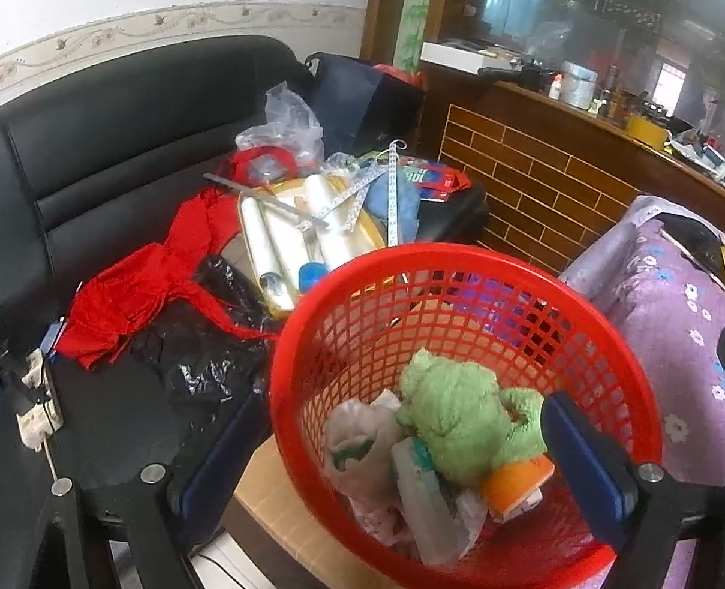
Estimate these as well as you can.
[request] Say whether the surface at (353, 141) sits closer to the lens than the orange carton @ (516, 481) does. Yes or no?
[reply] no
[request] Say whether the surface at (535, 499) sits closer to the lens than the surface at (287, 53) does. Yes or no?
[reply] yes
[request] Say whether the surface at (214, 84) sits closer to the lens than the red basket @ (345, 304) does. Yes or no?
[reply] no
